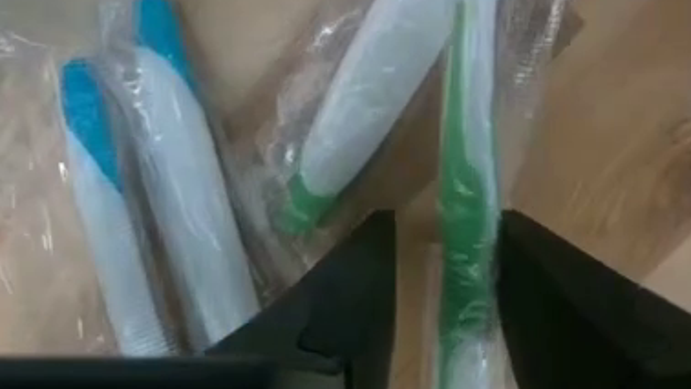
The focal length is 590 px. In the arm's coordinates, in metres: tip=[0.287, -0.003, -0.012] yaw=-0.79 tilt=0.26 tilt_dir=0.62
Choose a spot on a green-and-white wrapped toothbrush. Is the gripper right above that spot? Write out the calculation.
Green-and-white wrapped toothbrush: at (465, 108)
Where the gripper would land: (453, 234)
Gap right in the picture ≈ 0.001 m
Gap up in the picture ≈ 0.023 m
Picture right, in the arm's axes = (cos(yaw), sin(yaw)) = (cos(-0.79), sin(-0.79)) = (0.704, -0.710)
Picture up, in the arm's axes = (-sin(yaw), cos(yaw)) = (0.710, 0.704)
Move = gap right × picture right + gap up × picture up = 0.001 × (0.704, -0.710) + 0.023 × (0.710, 0.704) = (0.017, 0.015) m
Goal = tip + move = (0.287, -0.003) + (0.017, 0.015) = (0.304, 0.012) m
Length of the move = √(0.017² + 0.015²) = 0.023 m
Lined up (within 0.02 m)? 0.023 ≥ 0.02, so no
